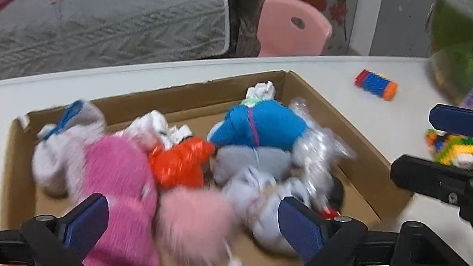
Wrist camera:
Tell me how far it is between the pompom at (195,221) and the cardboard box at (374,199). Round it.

About 18 cm.

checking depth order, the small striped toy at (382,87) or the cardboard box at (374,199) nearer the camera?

The cardboard box is in front.

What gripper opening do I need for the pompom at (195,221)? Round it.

Best guess: 6 cm.

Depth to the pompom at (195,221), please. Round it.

Estimated at 24 cm.

